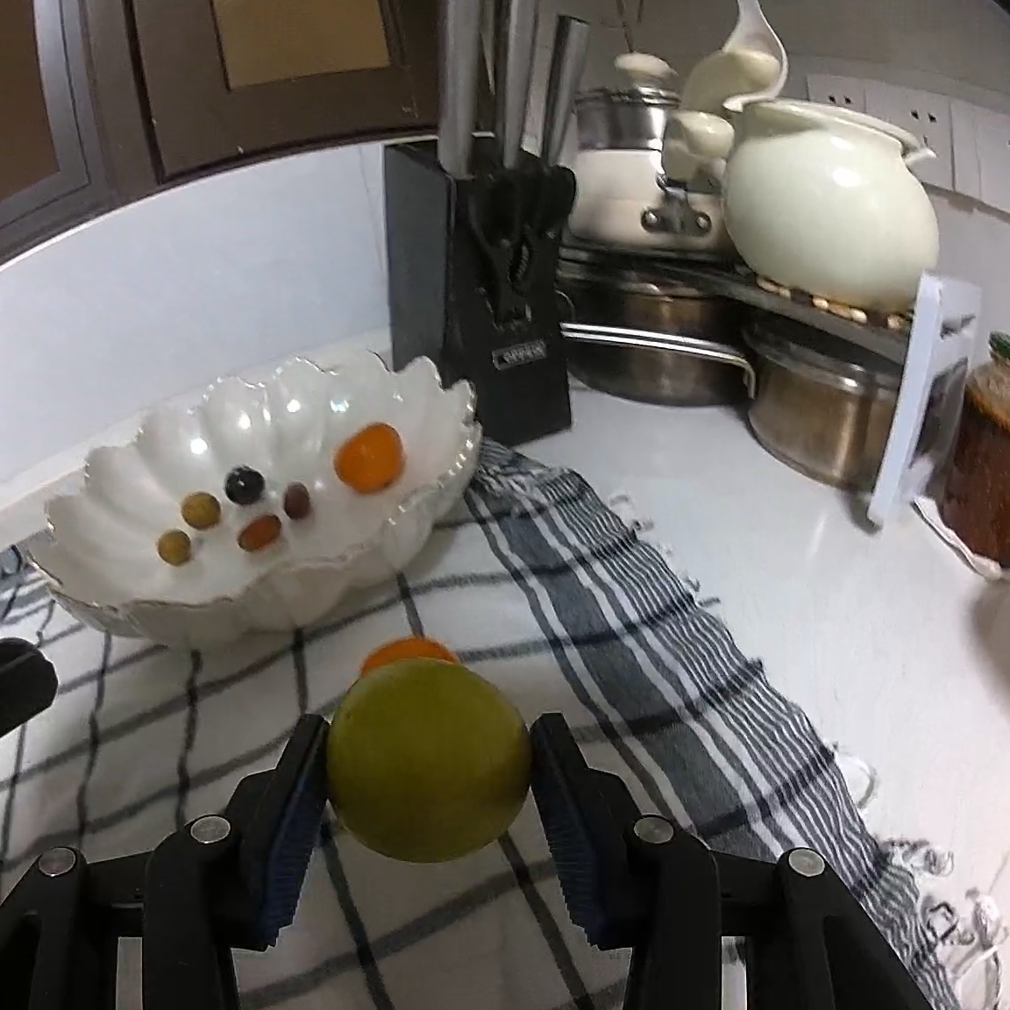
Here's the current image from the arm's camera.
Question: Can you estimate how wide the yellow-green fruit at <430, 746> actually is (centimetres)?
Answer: Close to 4.2 cm.

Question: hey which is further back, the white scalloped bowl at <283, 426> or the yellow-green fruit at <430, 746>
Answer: Looks like the white scalloped bowl.

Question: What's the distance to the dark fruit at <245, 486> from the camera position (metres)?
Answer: About 0.352 m.

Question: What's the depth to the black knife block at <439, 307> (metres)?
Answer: Around 0.323 m.

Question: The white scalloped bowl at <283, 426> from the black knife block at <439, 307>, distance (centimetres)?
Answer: ~15.8 cm

